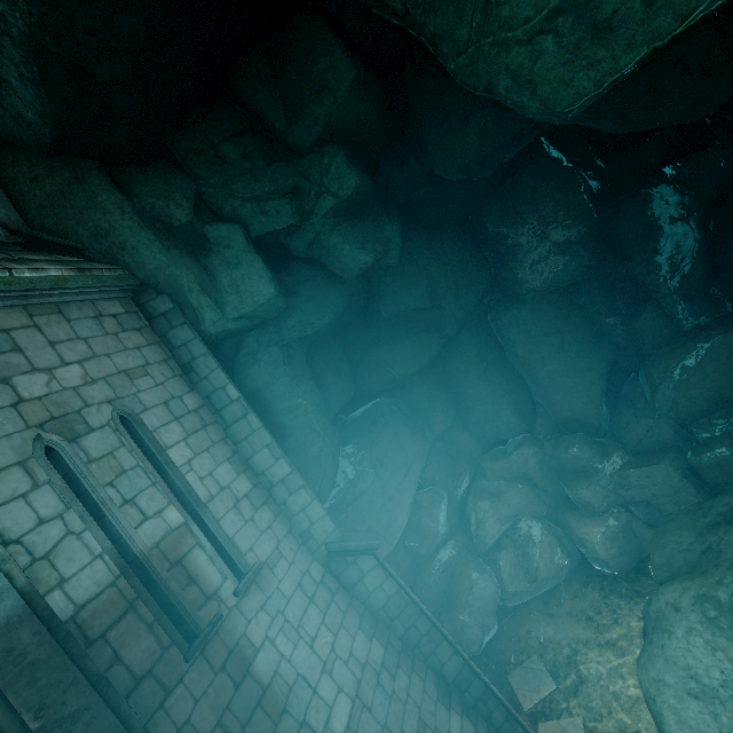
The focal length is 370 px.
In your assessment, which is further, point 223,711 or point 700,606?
point 700,606

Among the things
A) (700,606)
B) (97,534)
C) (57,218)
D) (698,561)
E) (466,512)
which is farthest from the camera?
(466,512)

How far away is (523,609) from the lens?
1277 cm

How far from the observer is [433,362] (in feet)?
45.5

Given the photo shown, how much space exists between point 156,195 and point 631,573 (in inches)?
653

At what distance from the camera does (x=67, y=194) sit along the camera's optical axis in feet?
20.2

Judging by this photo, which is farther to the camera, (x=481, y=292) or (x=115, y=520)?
(x=481, y=292)

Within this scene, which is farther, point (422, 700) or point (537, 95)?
point (422, 700)

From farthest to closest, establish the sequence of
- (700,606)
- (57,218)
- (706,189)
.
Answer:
(706,189), (57,218), (700,606)

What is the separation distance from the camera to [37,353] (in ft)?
15.6

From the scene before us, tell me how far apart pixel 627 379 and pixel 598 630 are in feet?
28.2

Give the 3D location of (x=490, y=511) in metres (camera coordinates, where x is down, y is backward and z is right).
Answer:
(5.13, -12.97, 4.40)

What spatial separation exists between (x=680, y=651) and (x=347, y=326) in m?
9.83

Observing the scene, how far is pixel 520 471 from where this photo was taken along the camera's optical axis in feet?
45.1

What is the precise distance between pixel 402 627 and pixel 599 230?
12.9 meters

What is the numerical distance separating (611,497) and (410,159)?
1233cm

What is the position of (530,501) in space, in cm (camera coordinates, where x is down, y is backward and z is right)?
(497, -1353, 607)

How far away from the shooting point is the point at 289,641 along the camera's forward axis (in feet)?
17.4

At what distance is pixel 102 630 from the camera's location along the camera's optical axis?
3799 millimetres

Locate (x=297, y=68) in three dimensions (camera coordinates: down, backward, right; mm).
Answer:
(-5260, -6461, -1222)

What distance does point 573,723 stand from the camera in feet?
29.2

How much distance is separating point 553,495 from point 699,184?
35.9 ft

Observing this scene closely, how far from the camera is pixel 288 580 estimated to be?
5852mm
